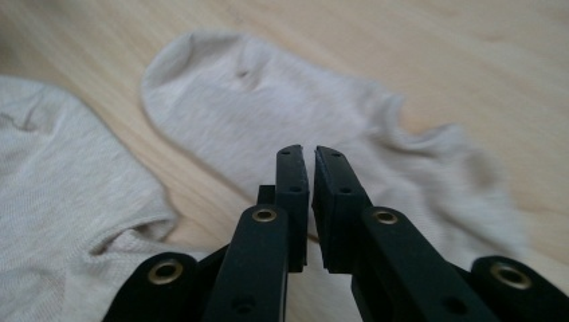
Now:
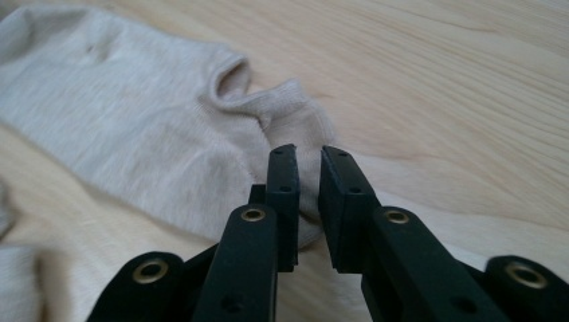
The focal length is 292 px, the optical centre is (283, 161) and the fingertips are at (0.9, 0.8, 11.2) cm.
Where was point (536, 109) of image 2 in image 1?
out of view
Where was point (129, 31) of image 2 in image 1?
[277, 59]
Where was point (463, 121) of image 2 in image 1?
out of view
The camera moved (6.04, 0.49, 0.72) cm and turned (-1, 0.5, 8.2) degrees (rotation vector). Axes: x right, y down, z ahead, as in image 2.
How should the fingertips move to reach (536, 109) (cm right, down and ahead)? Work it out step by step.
Match in image 1: out of view, so can't triangulate
Depth by eye ~ 13.5 cm
Right of the camera = (x - centre x) * depth / focal length = (536 - 283) * 13.5 / 292 = 11.7 cm
Down from the camera = (y - centre y) * depth / focal length = (109 - 161) * 13.5 / 292 = -2.4 cm
Offset = (right, down, depth) - fingertips = (11.7, -2.4, 13.5) - (0.9, 0.8, 11.2) = (10.8, -3.2, 2.3) cm
Between the fingers? no
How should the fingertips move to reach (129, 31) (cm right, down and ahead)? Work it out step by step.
Match in image 1: (277, 59)
Lens distortion: small
With the camera's turn undone = (277, 59) rotated by (1, -0.5, -8.2) degrees = (259, 55)
Shift in x = 259 - 129 = 130 px
Pixels from centre = 259 - 283 = -24 px
Depth = (focal length * move right - pixels from centre * move ahead) / shift = (292 * 6.04 - (-24) * 0.72) / 130 = (1763.68 - (-17.28)) / 130 = 1780.96 / 130 = 13.7 cm
Right of the camera = (x - centre x) * depth / focal length = (129 - 283) * 13.7 / 292 = -7.2 cm
Down from the camera = (y - centre y) * depth / focal length = (31 - 161) * 13.7 / 292 = -6.1 cm
Offset = (right, down, depth) - fingertips = (-7.2, -6.1, 13.7) - (0.9, 0.8, 11.2) = (-8.1, -6.9, 2.5) cm
Between the fingers? no
